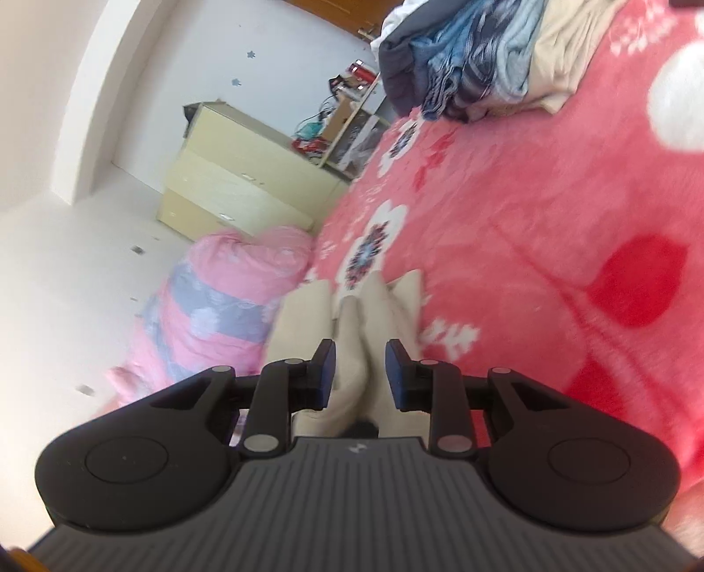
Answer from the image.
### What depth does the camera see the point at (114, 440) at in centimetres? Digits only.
4

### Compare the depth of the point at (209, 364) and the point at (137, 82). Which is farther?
point at (137, 82)

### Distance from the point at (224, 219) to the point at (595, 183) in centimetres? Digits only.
254

